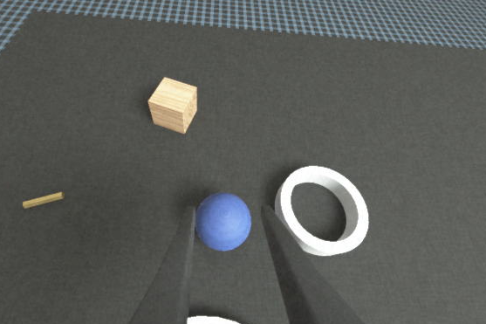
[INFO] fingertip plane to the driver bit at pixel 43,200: 97 mm
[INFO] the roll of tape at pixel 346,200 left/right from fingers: Right 150 mm
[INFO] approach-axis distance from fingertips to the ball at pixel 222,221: 46 mm
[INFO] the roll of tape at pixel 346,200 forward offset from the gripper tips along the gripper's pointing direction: 104 mm
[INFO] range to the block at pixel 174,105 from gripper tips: 175 mm
